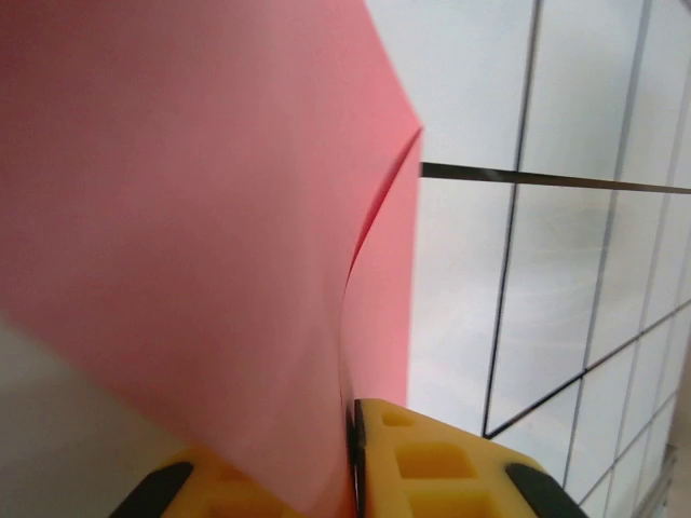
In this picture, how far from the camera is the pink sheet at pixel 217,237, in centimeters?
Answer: 7.8 centimetres
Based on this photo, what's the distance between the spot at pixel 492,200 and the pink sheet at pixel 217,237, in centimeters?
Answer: 9.4 centimetres
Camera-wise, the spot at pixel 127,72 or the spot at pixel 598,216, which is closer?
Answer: The spot at pixel 127,72
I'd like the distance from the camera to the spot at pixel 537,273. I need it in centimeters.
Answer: 16.9 centimetres
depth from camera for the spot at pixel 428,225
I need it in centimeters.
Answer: 11.8 centimetres
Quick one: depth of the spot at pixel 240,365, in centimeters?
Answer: 8.4 centimetres
